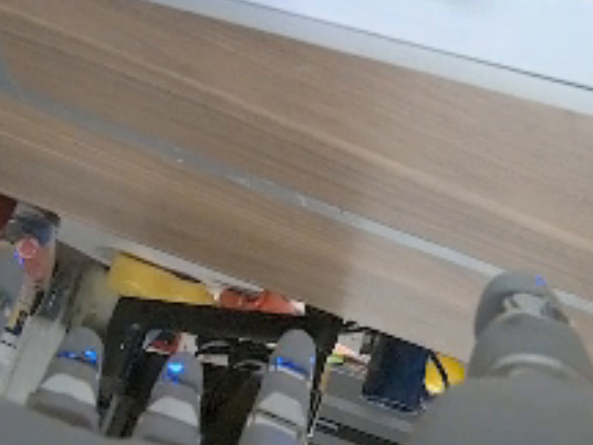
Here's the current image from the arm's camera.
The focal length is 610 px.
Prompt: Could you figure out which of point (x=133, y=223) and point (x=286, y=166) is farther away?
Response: point (x=133, y=223)

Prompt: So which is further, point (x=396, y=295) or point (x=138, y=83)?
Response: point (x=396, y=295)

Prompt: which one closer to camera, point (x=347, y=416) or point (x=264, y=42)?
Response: point (x=264, y=42)

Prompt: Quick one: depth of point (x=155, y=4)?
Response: 26.9 cm

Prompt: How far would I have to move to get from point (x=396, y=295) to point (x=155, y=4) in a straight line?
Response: 32.3 cm

